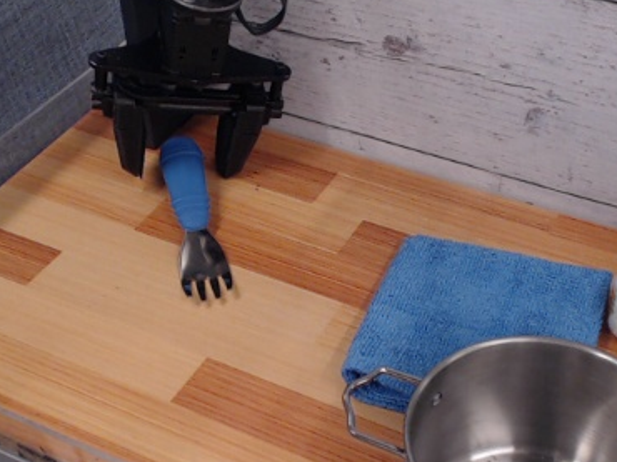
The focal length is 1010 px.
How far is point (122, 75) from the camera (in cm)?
52.5
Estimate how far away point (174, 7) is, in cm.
48.4
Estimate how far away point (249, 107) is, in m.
0.540
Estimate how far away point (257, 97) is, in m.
0.542
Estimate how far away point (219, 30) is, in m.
0.502
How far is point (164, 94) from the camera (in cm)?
53.4
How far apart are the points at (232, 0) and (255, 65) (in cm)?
5.1
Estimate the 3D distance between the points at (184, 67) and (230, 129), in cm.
6.1
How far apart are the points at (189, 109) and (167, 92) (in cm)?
1.5
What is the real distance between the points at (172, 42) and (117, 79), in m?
0.040
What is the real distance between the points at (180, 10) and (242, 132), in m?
0.084
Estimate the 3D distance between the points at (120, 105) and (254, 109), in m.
0.070
